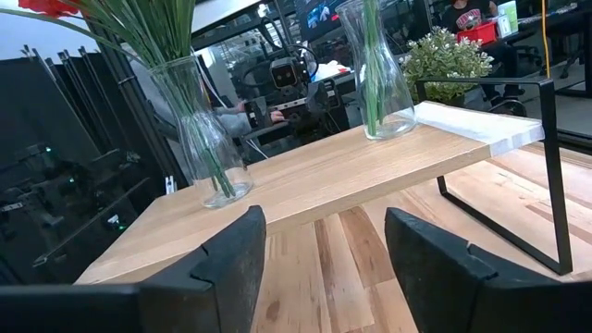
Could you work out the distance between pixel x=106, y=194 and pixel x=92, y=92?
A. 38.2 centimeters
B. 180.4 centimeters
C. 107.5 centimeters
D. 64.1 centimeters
B

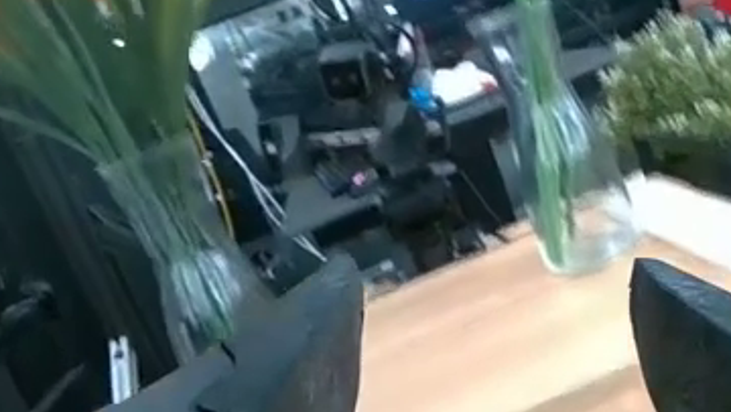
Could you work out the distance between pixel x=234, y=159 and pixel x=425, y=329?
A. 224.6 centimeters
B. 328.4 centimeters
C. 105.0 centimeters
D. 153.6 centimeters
B

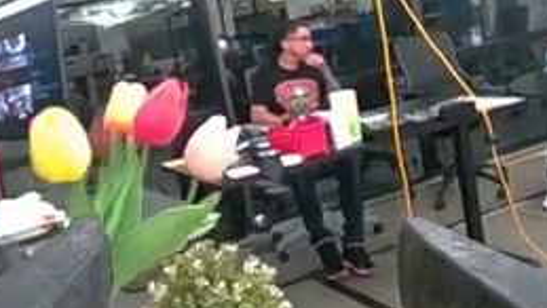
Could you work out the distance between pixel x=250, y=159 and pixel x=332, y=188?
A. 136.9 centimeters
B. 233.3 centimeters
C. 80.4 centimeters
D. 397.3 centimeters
C

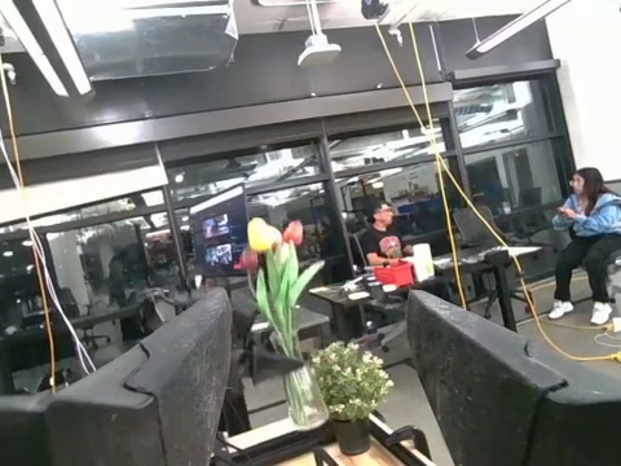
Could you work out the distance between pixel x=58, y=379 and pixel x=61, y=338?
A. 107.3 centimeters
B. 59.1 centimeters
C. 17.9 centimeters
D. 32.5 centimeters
D

